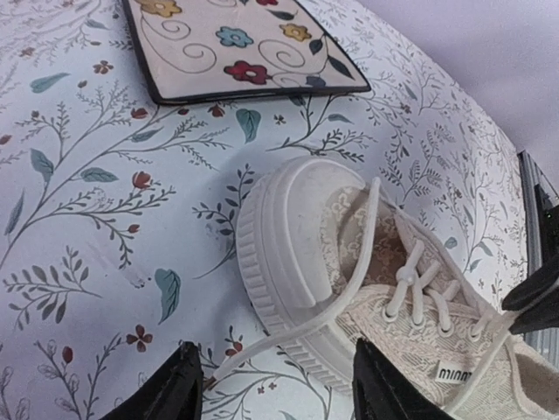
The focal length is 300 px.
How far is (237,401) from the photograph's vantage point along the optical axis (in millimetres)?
126

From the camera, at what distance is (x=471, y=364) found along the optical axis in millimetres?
108

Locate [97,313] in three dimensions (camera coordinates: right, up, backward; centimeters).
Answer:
(-8.7, -5.2, -12.1)

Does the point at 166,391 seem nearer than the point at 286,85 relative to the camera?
Yes

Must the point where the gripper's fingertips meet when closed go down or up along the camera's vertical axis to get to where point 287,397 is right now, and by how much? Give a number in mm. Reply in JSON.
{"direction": "down", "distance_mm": 49}

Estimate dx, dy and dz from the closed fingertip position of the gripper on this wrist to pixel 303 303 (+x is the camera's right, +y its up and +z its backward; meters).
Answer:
(0.011, 0.011, -0.027)

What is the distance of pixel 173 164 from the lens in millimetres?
173

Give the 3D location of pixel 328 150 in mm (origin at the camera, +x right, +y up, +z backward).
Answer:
(41, 43, -229)

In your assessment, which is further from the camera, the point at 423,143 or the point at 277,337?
the point at 423,143

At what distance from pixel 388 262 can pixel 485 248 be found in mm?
203

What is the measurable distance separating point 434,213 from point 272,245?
189 millimetres

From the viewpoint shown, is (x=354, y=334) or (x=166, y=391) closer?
(x=166, y=391)

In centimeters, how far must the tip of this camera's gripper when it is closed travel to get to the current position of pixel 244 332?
5.5

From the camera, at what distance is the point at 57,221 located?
13.1 cm

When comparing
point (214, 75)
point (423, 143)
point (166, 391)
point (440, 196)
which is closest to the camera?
point (166, 391)

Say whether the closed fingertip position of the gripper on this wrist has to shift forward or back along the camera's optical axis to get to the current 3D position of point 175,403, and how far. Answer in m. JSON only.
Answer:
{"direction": "back", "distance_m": 0.026}

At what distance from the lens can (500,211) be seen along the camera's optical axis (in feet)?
1.015

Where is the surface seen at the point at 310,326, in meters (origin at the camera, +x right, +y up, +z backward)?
(0.015, -0.052, -0.121)

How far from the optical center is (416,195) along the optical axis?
0.811ft

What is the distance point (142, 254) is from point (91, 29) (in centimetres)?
21.6

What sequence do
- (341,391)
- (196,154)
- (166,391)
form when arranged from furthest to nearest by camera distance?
1. (196,154)
2. (341,391)
3. (166,391)

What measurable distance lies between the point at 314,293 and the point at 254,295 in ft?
0.113

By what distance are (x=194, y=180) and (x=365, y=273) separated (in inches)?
4.35

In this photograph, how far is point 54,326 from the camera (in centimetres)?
10.8

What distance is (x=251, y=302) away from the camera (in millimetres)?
145

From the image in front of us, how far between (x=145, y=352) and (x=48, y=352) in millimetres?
50

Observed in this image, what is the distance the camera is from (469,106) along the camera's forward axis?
43.1cm
